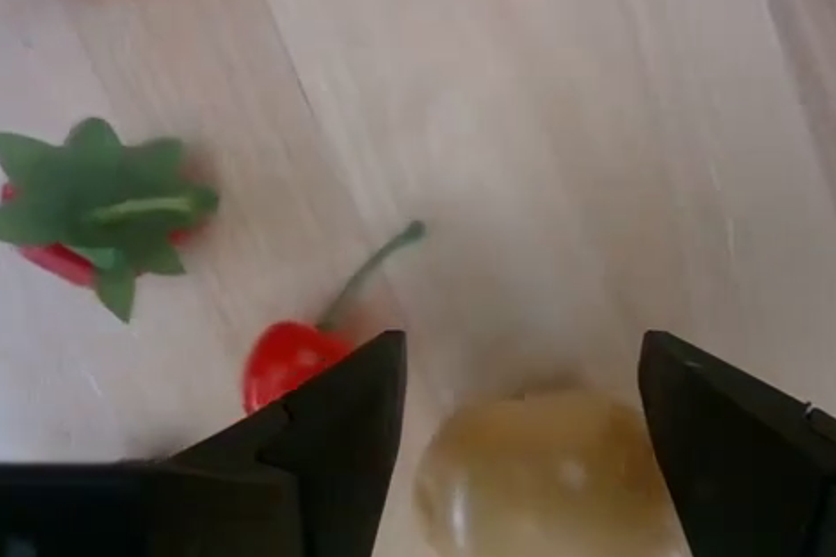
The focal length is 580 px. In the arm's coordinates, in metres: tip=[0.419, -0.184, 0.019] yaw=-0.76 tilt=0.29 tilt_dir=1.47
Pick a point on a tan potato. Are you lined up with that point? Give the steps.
Tan potato: at (541, 486)
Spot straight below the gripper: (534, 336)
Gap right in the image ≈ 0.003 m
Gap up in the image ≈ -0.028 m
Image right, in the arm's axes = (cos(yaw), sin(yaw)) = (cos(-0.76), sin(-0.76)) = (0.725, -0.689)
Image up, in the arm's axes = (-sin(yaw), cos(yaw)) = (0.689, 0.725)
Move = gap right × image right + gap up × image up = 0.003 × (0.725, -0.689) + (-0.028) × (0.689, 0.725) = (-0.017, -0.022) m
New position = tip + move = (0.419, -0.184) + (-0.017, -0.022) = (0.402, -0.206) m
Distance to move = √((-0.017)² + (-0.022)²) = 0.028 m
Lined up (within 0.02 m)? 0.028 ≥ 0.02, so no
